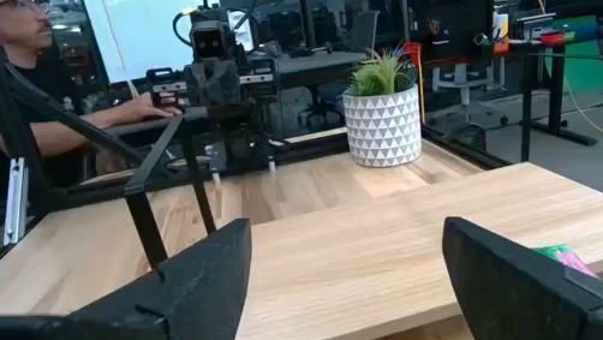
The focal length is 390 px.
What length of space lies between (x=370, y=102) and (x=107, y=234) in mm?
454

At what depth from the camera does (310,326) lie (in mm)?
287

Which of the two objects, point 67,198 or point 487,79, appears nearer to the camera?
point 67,198

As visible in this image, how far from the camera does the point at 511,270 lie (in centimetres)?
7.3

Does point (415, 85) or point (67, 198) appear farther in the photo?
point (67, 198)

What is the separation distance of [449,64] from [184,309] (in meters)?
2.731

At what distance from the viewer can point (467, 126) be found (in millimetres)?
696

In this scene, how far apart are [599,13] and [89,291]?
471.6cm

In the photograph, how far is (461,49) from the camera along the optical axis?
242.8 centimetres

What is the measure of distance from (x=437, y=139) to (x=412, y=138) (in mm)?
101

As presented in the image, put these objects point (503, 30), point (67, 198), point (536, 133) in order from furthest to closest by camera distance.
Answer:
1. point (536, 133)
2. point (503, 30)
3. point (67, 198)

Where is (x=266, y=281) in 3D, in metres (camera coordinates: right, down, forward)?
(-0.031, 0.099, 0.348)

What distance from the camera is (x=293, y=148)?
808 millimetres

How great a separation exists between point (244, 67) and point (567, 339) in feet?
1.820

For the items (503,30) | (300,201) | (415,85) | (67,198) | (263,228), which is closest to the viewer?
(263,228)

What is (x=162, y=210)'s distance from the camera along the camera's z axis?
0.641 m

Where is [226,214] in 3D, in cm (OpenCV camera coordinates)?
(-11.2, 6.7, 59.0)

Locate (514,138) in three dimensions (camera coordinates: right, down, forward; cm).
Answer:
(162.0, -23.7, 289.6)

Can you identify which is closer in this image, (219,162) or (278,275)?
(278,275)

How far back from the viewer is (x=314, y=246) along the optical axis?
1.286 feet

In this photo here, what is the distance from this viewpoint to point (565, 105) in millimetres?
3383

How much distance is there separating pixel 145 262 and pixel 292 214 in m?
0.199

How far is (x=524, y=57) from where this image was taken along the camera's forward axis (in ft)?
8.007
